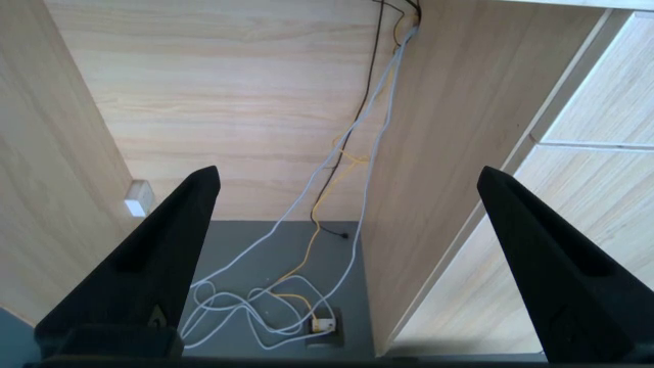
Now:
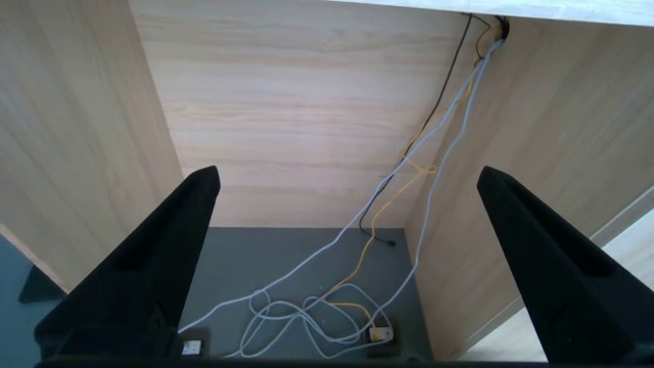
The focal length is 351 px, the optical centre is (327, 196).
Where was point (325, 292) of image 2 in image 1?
[271, 284]
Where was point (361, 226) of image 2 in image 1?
[312, 219]
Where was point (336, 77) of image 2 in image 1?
[261, 66]
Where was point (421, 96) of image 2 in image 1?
[350, 85]
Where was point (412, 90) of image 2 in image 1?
[340, 79]
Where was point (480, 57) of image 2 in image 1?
[398, 45]
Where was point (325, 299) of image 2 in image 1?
[270, 290]
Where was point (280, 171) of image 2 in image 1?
[223, 162]
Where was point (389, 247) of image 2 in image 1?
[342, 240]
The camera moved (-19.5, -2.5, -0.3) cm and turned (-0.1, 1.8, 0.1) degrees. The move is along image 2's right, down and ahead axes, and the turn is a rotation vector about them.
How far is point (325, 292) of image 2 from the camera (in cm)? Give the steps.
Same point in image 1: (271, 284)
Lens distortion: small
With the camera's turn undone = (271, 284) rotated by (0.1, -1.8, -0.1) degrees = (260, 284)
Disparity in x = 260 - 325 = -65 px
Pixels from centre = 260 - 327 = -67 px
Depth = (focal length * move right - pixels from centre * move ahead) / disparity = (351 * (-19.5) - (-67) * (-0.3)) / (-65) = (-6844.5 - 20.1) / (-65) = -6864.6 / (-65) = 105.6 cm
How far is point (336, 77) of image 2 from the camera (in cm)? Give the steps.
Same point in image 1: (261, 66)
Lens distortion: small
With the camera's turn undone = (261, 66) rotated by (0.1, -1.8, -0.1) degrees = (249, 65)
Disparity in x = 249 - 336 = -87 px
Pixels from centre = 249 - 327 = -78 px
Depth = (focal length * move right - pixels from centre * move ahead) / disparity = (351 * (-19.5) - (-78) * (-0.3)) / (-87) = (-6844.5 - 23.4) / (-87) = -6867.9 / (-87) = 78.9 cm
